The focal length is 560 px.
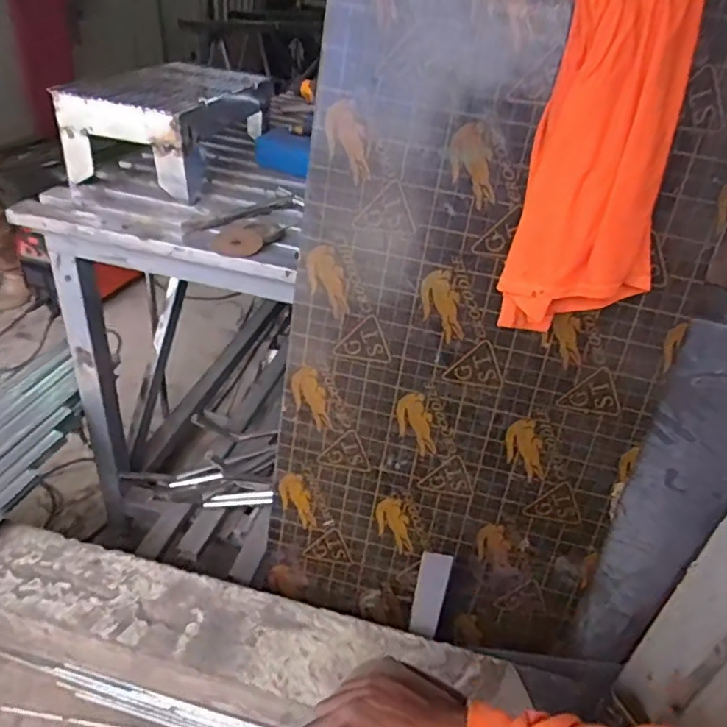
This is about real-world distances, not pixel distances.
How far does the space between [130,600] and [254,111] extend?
1023mm

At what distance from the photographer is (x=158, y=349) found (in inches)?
55.44

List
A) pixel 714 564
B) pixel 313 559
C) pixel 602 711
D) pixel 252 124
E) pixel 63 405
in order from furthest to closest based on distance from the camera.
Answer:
pixel 252 124 → pixel 63 405 → pixel 313 559 → pixel 602 711 → pixel 714 564

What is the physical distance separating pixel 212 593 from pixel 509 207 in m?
0.772

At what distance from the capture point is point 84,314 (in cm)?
104.1

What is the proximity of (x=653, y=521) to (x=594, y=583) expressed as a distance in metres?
0.158

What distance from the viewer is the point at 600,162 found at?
0.635 metres

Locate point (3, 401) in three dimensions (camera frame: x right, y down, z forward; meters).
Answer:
(-0.727, 0.073, 1.164)

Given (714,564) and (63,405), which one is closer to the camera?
(714,564)

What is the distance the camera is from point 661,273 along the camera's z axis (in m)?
0.723

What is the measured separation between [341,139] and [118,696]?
90.9cm

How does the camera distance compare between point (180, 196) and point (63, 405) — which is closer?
point (180, 196)

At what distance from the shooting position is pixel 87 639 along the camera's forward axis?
0.891m

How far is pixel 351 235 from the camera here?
0.792m

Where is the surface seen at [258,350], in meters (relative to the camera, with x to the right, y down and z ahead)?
(-0.377, -0.051, 2.032)

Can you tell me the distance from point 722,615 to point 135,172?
4.007 ft

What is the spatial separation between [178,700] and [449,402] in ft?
2.066

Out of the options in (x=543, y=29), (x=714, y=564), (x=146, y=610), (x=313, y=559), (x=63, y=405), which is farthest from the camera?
(x=63, y=405)

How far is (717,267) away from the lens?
0.932 metres

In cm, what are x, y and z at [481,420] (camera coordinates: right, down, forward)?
(18.3, 8.6, 86.0)

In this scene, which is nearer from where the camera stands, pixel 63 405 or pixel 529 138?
pixel 529 138

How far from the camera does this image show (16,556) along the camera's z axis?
0.975 metres

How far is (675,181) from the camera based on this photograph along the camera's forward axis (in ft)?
2.228
